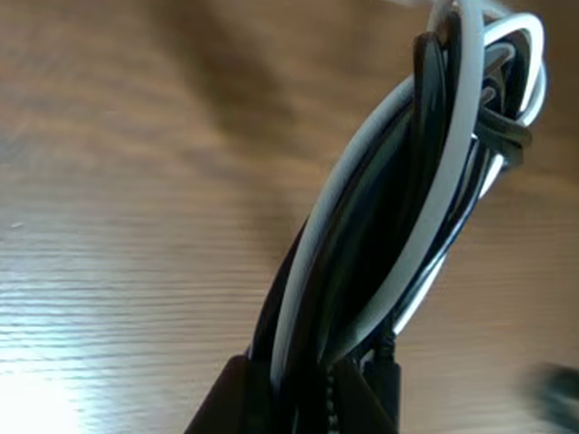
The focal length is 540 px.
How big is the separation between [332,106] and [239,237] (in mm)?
78

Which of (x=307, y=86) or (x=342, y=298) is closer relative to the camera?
(x=342, y=298)

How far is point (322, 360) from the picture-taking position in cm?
8.4

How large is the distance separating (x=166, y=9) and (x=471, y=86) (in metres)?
0.160

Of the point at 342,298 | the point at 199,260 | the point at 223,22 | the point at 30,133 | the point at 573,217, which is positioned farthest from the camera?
the point at 573,217

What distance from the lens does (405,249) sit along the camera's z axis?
9.0cm

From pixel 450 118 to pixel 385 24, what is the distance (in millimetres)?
191

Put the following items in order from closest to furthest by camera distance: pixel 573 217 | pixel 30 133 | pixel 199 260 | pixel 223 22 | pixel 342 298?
pixel 342 298 → pixel 30 133 → pixel 223 22 → pixel 199 260 → pixel 573 217

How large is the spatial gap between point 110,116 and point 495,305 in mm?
266

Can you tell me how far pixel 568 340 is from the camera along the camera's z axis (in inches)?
15.78

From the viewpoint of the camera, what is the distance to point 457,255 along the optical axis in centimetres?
32.5

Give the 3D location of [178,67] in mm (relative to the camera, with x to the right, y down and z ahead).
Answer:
(-46, -63, 223)

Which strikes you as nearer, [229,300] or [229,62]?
[229,62]

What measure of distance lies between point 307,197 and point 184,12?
103 millimetres

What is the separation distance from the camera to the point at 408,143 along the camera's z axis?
92 millimetres

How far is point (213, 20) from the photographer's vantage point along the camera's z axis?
225mm

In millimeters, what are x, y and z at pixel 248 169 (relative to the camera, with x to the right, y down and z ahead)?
(-19, -22, 249)

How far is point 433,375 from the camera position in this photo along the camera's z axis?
0.340 m

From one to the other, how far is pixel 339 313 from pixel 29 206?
16.5 cm

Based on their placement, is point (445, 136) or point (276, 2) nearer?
point (445, 136)

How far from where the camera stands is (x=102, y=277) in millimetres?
229

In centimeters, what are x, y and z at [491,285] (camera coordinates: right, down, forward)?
(13.0, 4.4, 34.6)

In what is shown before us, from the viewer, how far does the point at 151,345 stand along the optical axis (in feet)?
0.809
